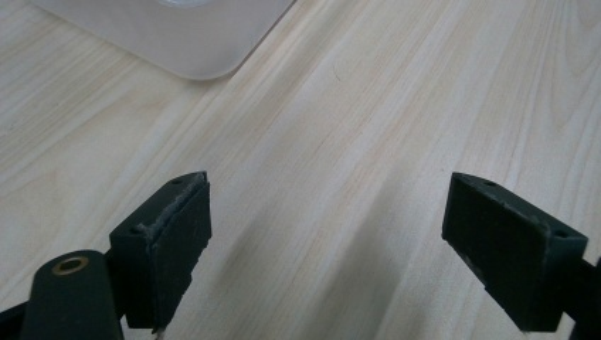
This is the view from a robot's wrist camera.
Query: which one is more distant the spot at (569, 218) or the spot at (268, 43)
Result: the spot at (268, 43)
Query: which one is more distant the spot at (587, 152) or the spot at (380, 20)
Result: the spot at (380, 20)
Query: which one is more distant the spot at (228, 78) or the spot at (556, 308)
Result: the spot at (228, 78)
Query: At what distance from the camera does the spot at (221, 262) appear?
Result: 120 millimetres
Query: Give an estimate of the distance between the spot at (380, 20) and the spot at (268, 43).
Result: 66 millimetres
